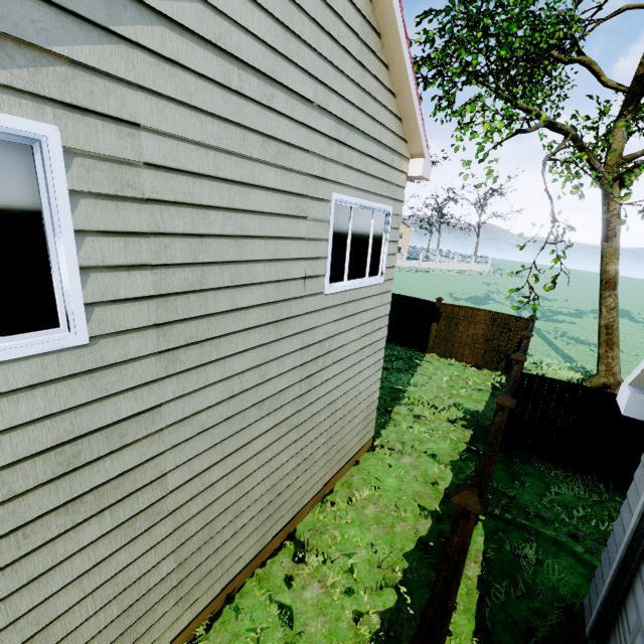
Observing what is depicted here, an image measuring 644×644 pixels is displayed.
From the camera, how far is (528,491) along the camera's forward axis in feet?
22.1

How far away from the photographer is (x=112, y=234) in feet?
7.65

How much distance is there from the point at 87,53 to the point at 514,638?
24.3 ft

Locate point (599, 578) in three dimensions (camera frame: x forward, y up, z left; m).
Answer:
(3.99, -3.18, -3.44)

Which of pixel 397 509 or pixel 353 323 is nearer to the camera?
pixel 353 323

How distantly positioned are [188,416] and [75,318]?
4.68 feet

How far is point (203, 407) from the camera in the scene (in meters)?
3.34

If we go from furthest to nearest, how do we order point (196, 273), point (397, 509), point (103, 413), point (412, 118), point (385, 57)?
point (397, 509) > point (412, 118) > point (385, 57) > point (196, 273) > point (103, 413)

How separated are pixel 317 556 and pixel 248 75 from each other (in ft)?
20.9

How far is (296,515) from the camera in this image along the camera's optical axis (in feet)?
18.1

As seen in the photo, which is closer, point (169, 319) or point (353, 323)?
point (169, 319)

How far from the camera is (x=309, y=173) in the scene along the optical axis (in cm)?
390

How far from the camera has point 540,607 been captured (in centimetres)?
461

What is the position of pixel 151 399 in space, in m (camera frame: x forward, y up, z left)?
(2.85, -0.69, 1.51)

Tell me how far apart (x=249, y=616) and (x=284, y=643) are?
22.4 inches

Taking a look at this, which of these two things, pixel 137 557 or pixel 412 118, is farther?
pixel 412 118

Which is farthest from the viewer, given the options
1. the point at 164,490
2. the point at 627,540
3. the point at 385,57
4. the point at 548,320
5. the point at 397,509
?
the point at 548,320

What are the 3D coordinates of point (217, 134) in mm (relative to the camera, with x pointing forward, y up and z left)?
(2824, 1646, 913)

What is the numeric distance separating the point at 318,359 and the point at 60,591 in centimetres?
352

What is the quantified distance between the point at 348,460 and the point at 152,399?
5046mm

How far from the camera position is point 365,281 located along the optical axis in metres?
5.71

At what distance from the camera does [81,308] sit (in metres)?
2.26

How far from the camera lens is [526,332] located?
964 cm
